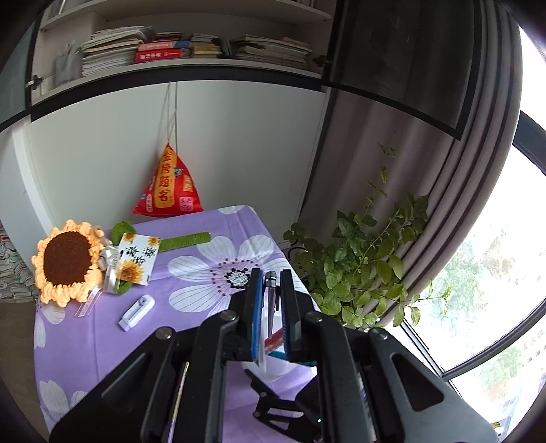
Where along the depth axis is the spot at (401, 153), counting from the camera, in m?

0.535 m.

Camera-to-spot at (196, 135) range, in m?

0.554 m.

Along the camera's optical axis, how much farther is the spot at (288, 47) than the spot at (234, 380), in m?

0.340 m.

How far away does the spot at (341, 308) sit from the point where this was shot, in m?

0.598 m.

